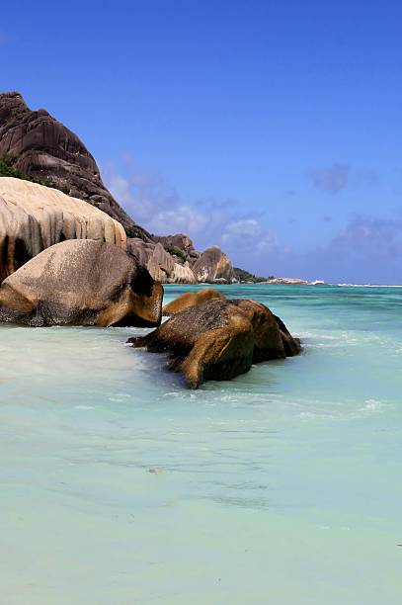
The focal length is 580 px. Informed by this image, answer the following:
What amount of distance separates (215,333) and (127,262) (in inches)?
206

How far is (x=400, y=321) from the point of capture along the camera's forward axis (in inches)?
640

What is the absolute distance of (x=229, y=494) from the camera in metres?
2.99

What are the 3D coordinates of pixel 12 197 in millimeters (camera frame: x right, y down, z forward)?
(-4549, -2537, 14102)

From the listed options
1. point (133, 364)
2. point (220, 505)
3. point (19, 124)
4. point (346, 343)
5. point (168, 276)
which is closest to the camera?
point (220, 505)

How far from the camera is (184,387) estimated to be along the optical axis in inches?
232

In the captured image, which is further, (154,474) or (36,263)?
(36,263)

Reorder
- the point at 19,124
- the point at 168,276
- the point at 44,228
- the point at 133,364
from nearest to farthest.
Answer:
the point at 133,364, the point at 44,228, the point at 168,276, the point at 19,124

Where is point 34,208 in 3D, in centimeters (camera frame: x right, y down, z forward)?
(-403, -228, 1412)

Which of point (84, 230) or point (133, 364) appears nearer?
point (133, 364)

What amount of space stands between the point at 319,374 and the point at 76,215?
10.3 meters

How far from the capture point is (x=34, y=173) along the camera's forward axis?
70188 mm

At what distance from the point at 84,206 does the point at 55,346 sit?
351 inches

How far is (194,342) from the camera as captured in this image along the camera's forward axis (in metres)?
6.64

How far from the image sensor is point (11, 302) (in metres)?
11.2

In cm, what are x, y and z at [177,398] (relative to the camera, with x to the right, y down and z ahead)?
(-22, 89, 539)

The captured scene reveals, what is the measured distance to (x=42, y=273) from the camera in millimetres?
11070

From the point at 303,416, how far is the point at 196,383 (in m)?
1.36

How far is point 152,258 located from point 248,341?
176 ft

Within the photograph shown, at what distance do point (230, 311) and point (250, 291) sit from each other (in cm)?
4419

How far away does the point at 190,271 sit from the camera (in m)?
69.1

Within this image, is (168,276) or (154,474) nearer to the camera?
(154,474)

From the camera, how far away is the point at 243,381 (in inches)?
250
